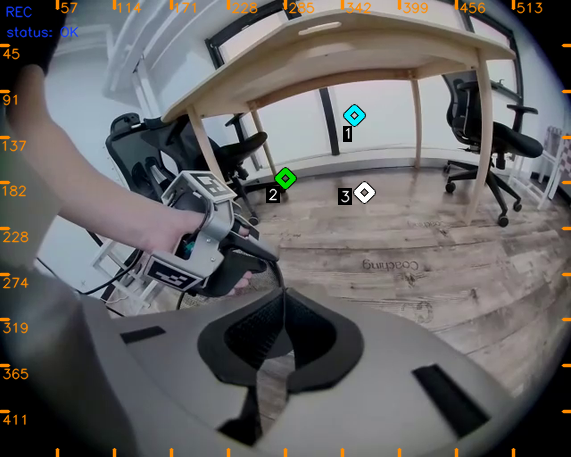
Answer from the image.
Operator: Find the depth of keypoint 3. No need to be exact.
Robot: 74 cm
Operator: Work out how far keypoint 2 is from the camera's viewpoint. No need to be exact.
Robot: 123 cm
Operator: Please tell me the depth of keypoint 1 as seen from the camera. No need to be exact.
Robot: 95 cm
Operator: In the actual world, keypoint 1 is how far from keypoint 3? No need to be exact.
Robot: 84 cm
